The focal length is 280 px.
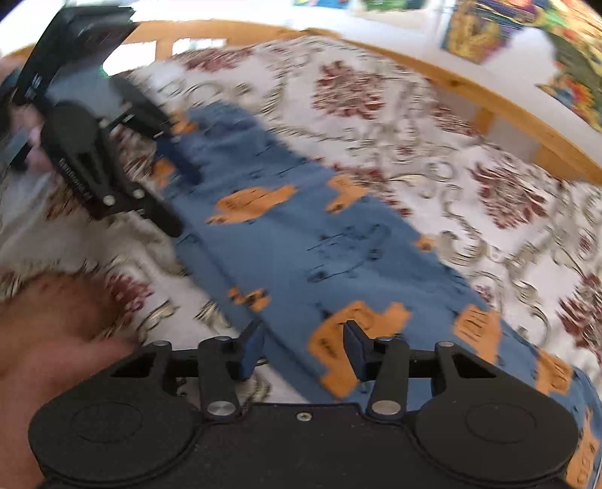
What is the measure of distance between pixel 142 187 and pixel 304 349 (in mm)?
157

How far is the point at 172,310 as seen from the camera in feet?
0.466

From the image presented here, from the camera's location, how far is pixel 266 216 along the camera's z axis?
0.855ft

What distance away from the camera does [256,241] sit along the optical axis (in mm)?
232

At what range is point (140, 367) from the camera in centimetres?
7.2

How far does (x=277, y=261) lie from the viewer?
0.220 meters

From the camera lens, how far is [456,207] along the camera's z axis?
14.66 inches

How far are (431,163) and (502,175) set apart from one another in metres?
0.154

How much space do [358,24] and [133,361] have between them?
3.231ft

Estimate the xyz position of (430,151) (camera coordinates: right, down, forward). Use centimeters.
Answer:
(23.9, -20.4, 46.8)

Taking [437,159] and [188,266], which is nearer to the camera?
[188,266]

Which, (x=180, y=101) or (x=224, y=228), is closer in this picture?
(x=224, y=228)

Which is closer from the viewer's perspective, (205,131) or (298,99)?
(205,131)

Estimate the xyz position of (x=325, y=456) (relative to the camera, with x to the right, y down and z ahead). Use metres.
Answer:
(0.004, 0.036, 0.043)

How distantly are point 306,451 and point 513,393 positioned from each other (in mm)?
52

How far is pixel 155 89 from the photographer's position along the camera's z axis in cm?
30.5

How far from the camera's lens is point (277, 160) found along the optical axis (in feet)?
1.037

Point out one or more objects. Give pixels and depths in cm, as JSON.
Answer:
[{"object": "bedspread", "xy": [433, 124], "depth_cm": 52.2}]
